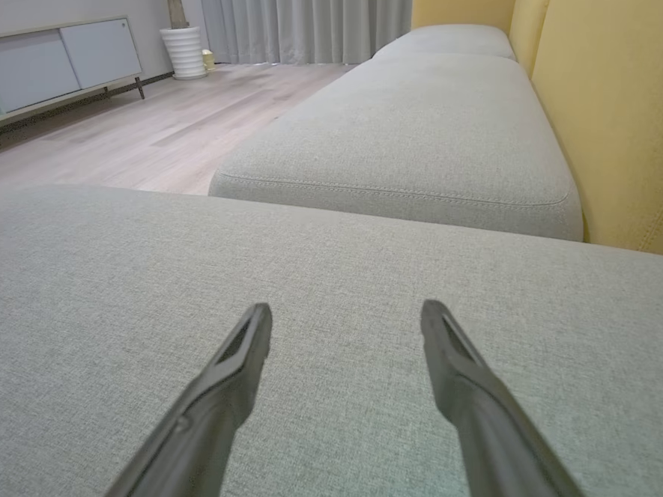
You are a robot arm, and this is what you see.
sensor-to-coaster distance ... Not in this picture
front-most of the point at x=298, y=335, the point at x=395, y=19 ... The point at x=298, y=335
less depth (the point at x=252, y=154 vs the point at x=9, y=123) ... The point at x=252, y=154
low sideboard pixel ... x=9, y=67
